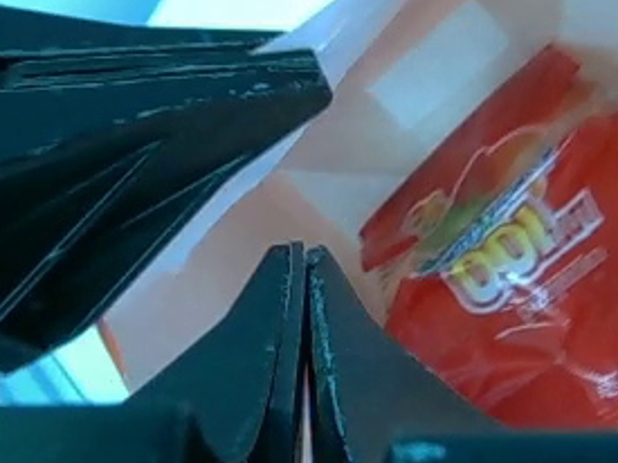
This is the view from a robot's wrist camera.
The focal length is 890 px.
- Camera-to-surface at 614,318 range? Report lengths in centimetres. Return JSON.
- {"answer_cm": 31.3}
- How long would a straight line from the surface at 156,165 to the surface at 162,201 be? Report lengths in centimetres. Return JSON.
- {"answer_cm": 1.3}
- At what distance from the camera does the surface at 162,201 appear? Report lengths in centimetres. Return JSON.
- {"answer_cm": 17.8}
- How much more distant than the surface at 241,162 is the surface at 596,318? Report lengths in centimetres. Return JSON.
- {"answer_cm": 13.2}
